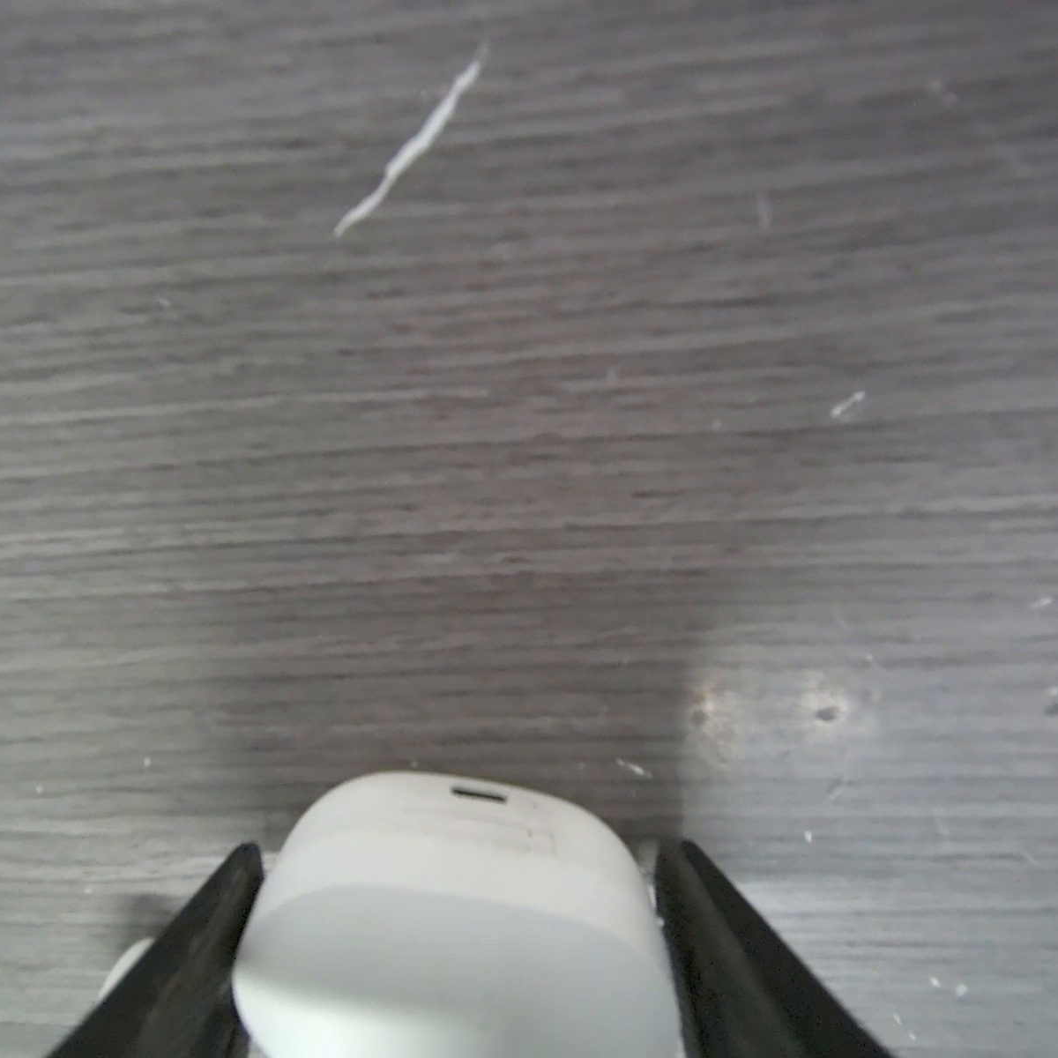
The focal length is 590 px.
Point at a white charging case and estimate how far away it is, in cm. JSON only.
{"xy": [455, 923], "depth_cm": 7.2}
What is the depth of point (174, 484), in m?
0.085
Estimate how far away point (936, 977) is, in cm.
10.1
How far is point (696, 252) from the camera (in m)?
0.071
